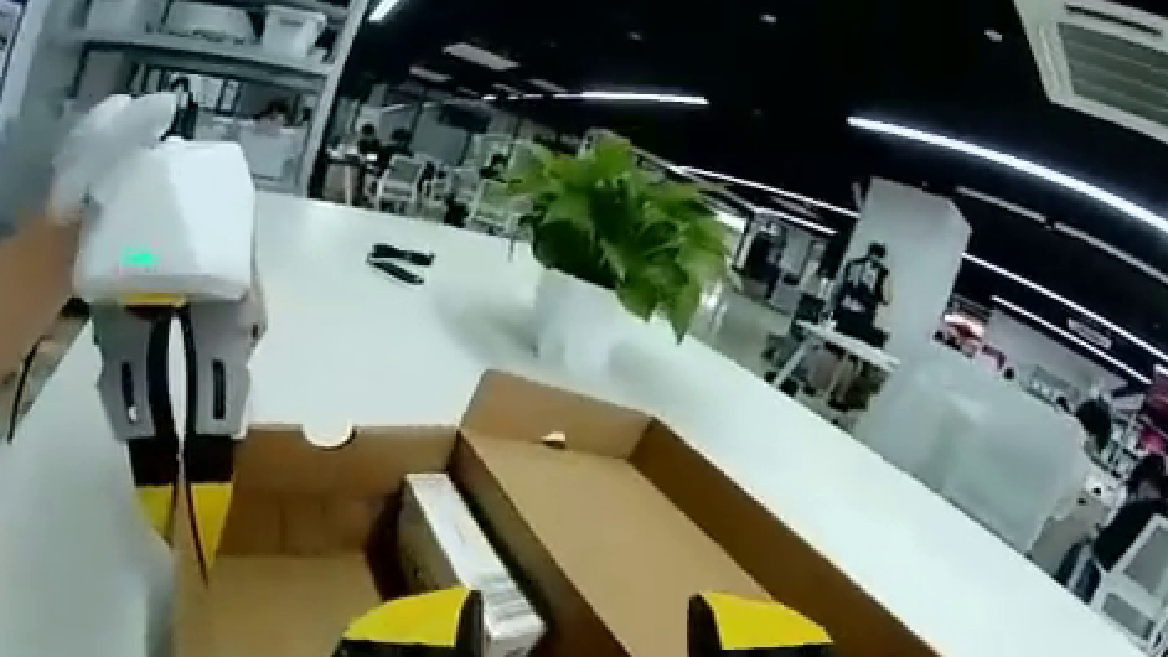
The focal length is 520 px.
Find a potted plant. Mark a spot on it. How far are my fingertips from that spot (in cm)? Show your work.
Where the fingertips would meet: pixel (611, 573), depth ≈ 12.8 cm
Potted plant: pixel (631, 241), depth ≈ 68.2 cm
Ahead = object depth − fingertip depth = 68.2 − 12.8 = 55.4 cm
Right of the fingertips ≈ 7.3 cm
Down from the fingertips ≈ -21.3 cm
Total distance = √(ahead² + right² + down²) = √(55.4² + 7.3² + (-21.3)²) = 59.8 cm
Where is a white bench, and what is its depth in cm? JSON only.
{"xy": [898, 576], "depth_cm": 45.9}
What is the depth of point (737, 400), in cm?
90.4
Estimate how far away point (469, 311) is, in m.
0.869
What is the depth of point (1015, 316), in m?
3.721
